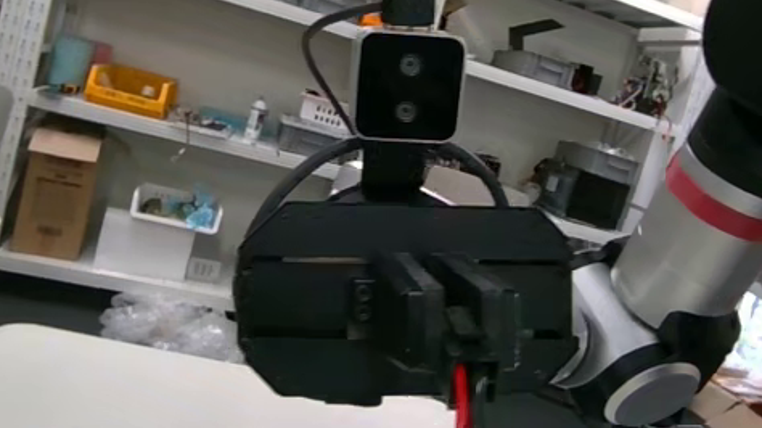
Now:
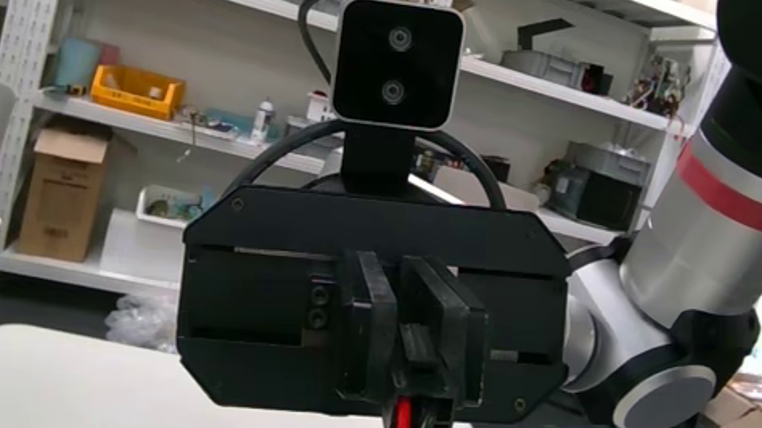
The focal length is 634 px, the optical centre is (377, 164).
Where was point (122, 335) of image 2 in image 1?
[117, 332]
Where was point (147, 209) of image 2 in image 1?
[141, 208]
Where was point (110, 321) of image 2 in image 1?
[104, 318]
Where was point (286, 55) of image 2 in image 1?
[280, 54]
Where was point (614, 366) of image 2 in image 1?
[606, 363]
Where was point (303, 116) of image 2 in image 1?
[296, 115]
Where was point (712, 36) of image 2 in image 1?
[699, 38]
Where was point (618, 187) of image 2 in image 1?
[607, 185]
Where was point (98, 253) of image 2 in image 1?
[92, 251]
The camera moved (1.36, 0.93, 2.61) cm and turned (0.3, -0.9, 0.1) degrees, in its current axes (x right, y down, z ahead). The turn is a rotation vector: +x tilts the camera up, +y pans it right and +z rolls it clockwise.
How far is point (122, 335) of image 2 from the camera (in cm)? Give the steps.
In image 1: (117, 332)
Lens distortion: small
Without the rotation = (117, 332) rotated by (-0.3, 0.9, -0.1) degrees = (129, 335)
Shift in x = 129 - 122 = 7 px, too small to triangulate
Depth ~ 239.8 cm
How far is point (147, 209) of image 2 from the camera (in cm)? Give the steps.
In image 1: (141, 208)
Lens distortion: small
Without the rotation = (141, 208) rotated by (-0.3, 0.9, -0.1) degrees = (152, 211)
Shift in x = 152 - 147 = 5 px, too small to triangulate
Depth ~ 272.0 cm
